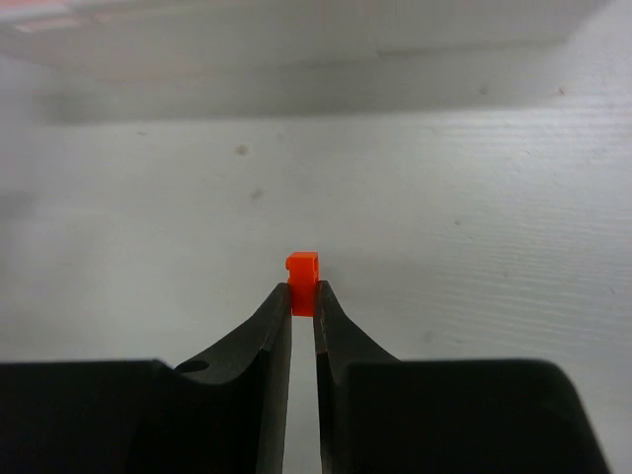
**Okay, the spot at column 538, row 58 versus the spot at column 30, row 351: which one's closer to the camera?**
Of the spot at column 538, row 58 and the spot at column 30, row 351, the camera is closer to the spot at column 538, row 58.

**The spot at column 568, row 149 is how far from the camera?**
The spot at column 568, row 149 appears at a camera distance of 17.5 cm.

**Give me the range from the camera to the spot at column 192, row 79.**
The distance from the camera to the spot at column 192, row 79 is 22.7 cm.

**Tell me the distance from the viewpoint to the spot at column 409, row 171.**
In this image, the depth of the spot at column 409, row 171 is roughly 19.6 cm.

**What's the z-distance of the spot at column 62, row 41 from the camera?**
The range from the camera to the spot at column 62, row 41 is 17.0 cm.

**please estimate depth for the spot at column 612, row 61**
The spot at column 612, row 61 appears at a camera distance of 16.8 cm.

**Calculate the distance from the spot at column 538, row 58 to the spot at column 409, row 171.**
The estimated distance from the spot at column 409, row 171 to the spot at column 538, row 58 is 7.5 cm.

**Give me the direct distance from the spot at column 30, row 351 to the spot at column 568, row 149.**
Taking depth into account, the spot at column 30, row 351 and the spot at column 568, row 149 are 36.5 cm apart.

